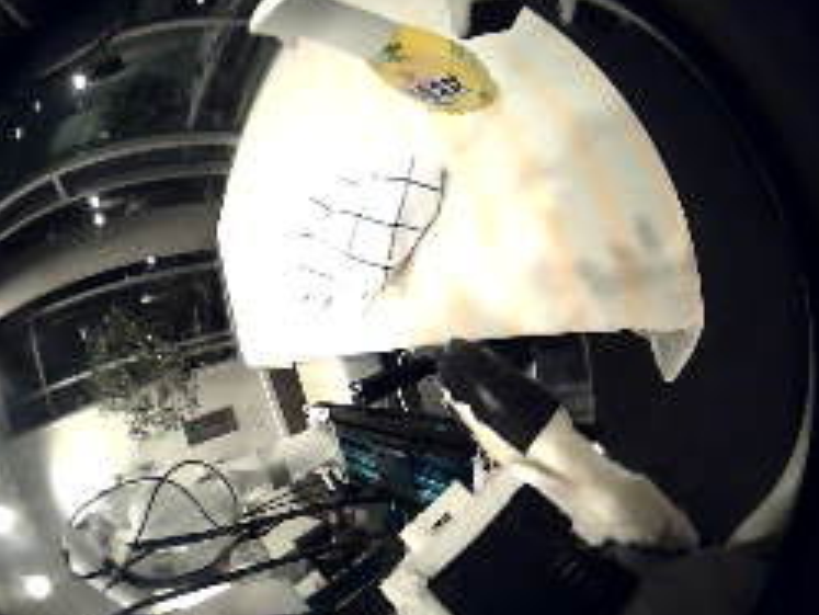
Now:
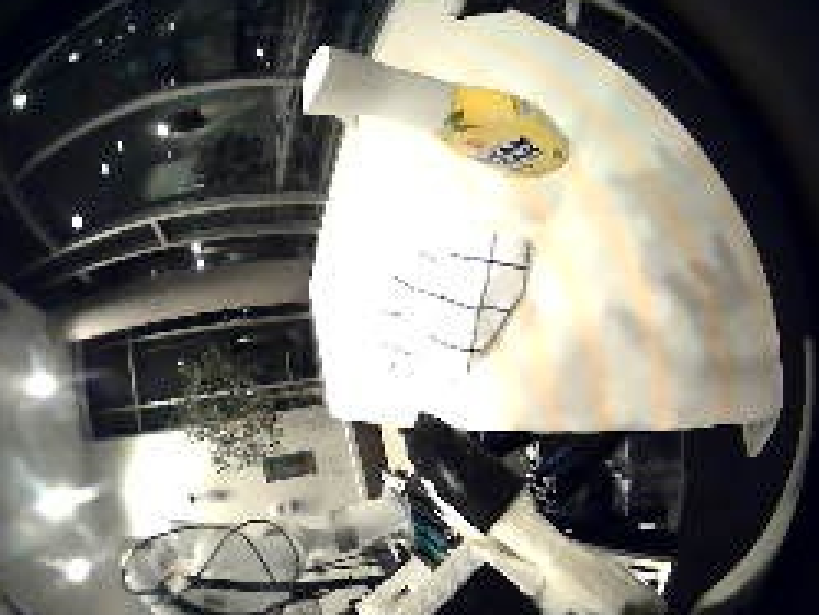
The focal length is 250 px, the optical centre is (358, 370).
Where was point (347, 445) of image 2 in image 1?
[265, 393]
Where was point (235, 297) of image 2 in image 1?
[136, 251]
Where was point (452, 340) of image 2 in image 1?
[368, 258]
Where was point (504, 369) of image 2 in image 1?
[416, 286]
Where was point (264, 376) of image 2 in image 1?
[172, 334]
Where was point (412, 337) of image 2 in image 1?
[328, 258]
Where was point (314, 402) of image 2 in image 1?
[228, 355]
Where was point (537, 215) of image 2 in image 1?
[457, 145]
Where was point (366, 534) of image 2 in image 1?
[297, 467]
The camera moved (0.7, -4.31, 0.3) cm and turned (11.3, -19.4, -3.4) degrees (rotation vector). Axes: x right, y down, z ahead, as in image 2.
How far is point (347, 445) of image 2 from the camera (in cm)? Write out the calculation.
In image 1: (265, 393)
Lens distortion: small
With the camera's turn undone = (265, 393) rotated by (-11.3, 19.4, 3.4) degrees = (350, 438)
Shift in y = 438 - 445 = -7 px, too small to triangulate
Depth by eye ≈ 339.9 cm
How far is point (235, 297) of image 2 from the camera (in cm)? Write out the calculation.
In image 1: (136, 251)
Lens distortion: too large to triangulate
Depth by eye ≈ 268.6 cm
